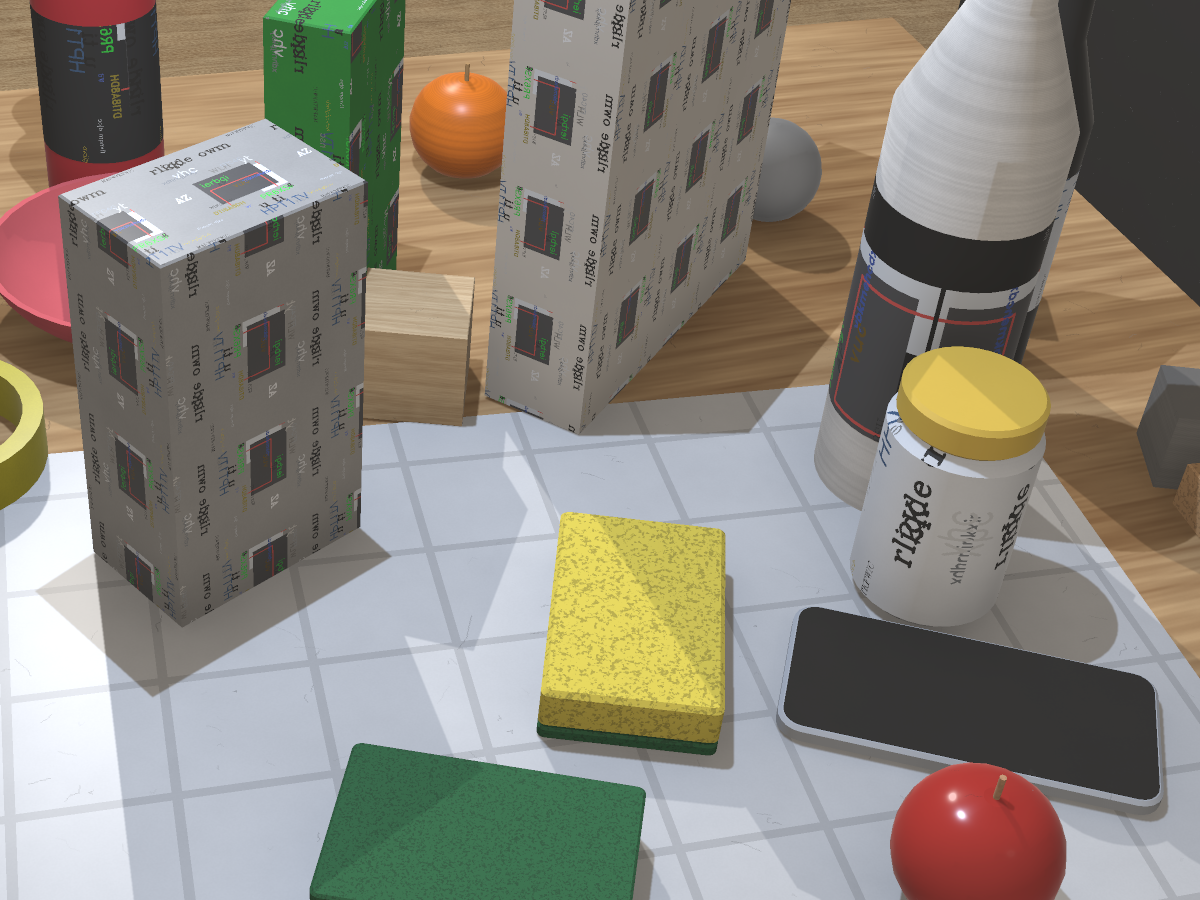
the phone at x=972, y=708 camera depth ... 72.3cm
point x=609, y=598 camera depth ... 72.7cm
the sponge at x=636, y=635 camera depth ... 71.2cm
